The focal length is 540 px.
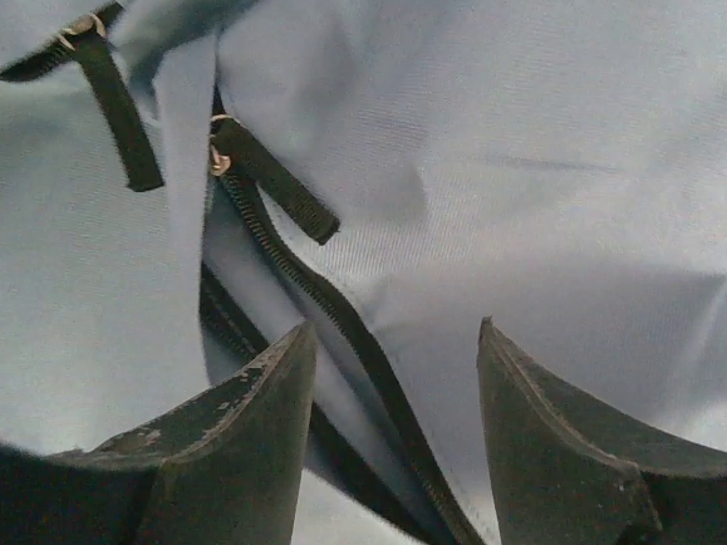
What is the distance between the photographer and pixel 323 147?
0.17m

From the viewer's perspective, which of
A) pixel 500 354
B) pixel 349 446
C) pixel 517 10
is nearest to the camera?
pixel 500 354

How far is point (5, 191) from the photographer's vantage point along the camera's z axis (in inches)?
7.31

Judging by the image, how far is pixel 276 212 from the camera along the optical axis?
177 millimetres

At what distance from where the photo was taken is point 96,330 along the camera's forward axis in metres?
0.20

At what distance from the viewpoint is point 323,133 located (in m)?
0.17

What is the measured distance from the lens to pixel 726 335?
0.539ft

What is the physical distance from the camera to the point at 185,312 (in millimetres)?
199

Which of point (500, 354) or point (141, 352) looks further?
point (141, 352)

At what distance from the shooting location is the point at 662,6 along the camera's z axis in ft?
0.47

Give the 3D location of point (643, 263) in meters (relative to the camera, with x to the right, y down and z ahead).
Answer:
(0.088, -0.003, 0.163)

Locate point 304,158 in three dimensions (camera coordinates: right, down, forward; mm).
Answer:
(-18, -36, 172)

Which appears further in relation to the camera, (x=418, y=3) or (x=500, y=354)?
(x=418, y=3)

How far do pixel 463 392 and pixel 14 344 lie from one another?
160 mm

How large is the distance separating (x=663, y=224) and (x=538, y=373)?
8.8 cm

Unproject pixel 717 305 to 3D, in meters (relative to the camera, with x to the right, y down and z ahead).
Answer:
(0.111, 0.011, 0.162)

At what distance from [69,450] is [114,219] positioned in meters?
0.09

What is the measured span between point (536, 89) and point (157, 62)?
11.5 centimetres

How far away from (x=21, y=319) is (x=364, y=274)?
0.12 m

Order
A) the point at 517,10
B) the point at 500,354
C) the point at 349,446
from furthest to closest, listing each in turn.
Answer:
the point at 349,446 → the point at 517,10 → the point at 500,354

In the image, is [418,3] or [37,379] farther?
[37,379]

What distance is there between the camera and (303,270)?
0.18 metres

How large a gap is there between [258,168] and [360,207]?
0.03 m
